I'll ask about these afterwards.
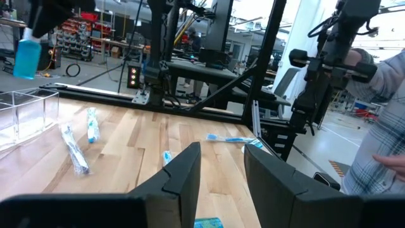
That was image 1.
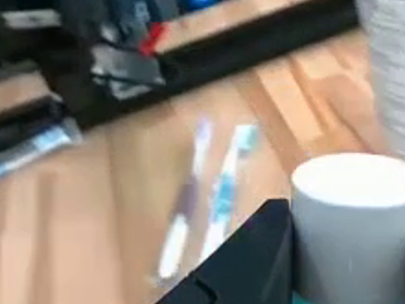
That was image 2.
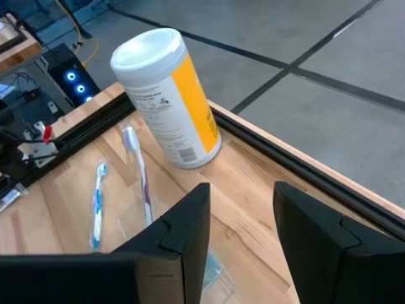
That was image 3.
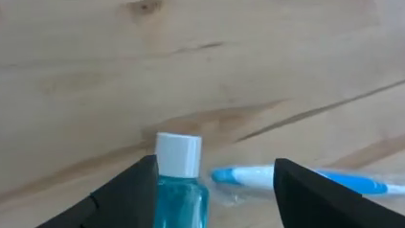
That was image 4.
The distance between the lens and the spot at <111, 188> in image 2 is 0.56 m.
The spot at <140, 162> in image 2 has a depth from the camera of 0.58 m.
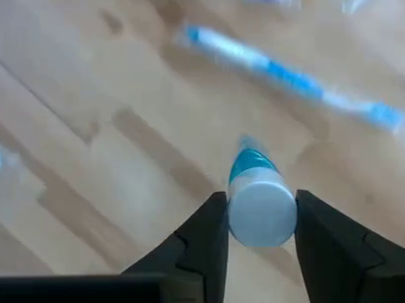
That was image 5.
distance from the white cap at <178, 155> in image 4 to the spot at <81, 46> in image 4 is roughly 0.07 m
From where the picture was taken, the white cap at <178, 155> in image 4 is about 0.15 m away.
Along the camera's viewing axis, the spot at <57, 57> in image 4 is 0.15 m out.
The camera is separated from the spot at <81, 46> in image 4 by 0.15 m.
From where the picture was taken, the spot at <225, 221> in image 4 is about 0.17 m away.
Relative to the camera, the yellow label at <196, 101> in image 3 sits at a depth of 0.41 m.
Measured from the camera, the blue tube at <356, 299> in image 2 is 0.09 m away.
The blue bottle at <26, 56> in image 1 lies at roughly 0.36 m from the camera.
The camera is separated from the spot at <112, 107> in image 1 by 0.56 m.
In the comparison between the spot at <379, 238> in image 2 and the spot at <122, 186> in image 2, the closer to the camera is the spot at <379, 238> in image 2.
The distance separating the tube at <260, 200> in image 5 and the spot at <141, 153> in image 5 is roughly 0.17 m.
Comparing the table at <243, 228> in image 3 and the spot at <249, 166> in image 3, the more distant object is the spot at <249, 166> in image 3.
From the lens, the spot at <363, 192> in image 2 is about 0.10 m away.
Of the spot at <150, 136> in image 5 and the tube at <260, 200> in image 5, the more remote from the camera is the spot at <150, 136> in image 5.
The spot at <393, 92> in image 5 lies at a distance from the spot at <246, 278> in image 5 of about 0.19 m.
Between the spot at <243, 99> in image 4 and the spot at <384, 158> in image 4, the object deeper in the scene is the spot at <384, 158> in image 4.
